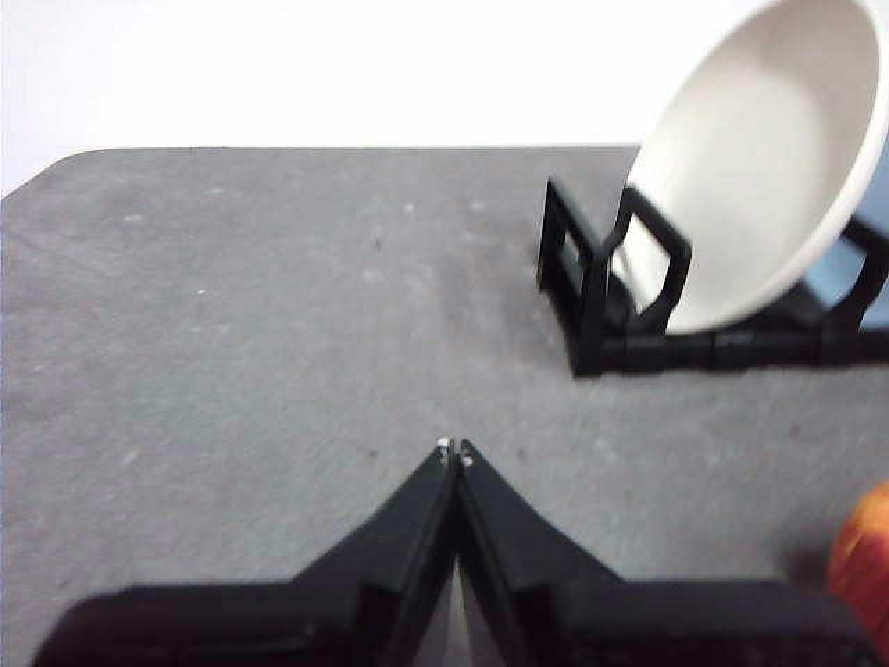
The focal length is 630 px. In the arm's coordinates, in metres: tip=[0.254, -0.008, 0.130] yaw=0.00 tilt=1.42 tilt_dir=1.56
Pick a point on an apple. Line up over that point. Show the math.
Apple: pixel (864, 562)
Spot straight below the gripper: below the image
Gap right in the image: about 0.135 m
Gap up in the image: about 0.039 m
Image right, in the arm's axes = (cos(yaw), sin(yaw)) = (cos(0.00), sin(0.00)) = (1.000, 0.000)
Image up, in the arm's axes = (-sin(yaw), cos(yaw)) = (0.000, 1.000)
Move = gap right * image right + gap up * image up = 0.135 * (1.000, 0.000) + 0.039 * (0.000, 1.000) = (0.135, 0.039) m
New position = tip + move = (0.254, -0.008) + (0.135, 0.039) = (0.389, 0.031) m
Length of the move = sqrt(0.135^2 + 0.039^2) = 0.141 m
Already lined up (within 0.02 m)? 0.141 >= 0.02, so no
